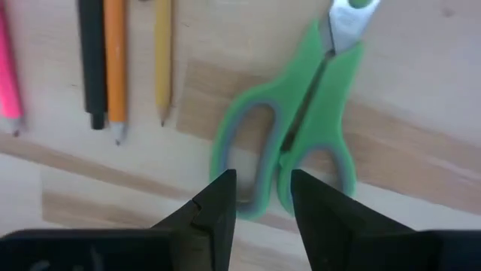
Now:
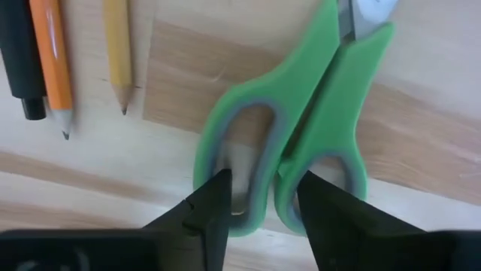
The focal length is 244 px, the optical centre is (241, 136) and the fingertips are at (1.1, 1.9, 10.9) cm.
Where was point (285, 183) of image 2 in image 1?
[284, 170]
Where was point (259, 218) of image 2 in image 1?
[264, 204]
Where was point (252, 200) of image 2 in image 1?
[257, 192]
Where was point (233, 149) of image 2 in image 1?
[240, 152]
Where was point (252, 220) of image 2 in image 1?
[257, 207]
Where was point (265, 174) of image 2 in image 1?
[268, 166]
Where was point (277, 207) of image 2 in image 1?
[279, 192]
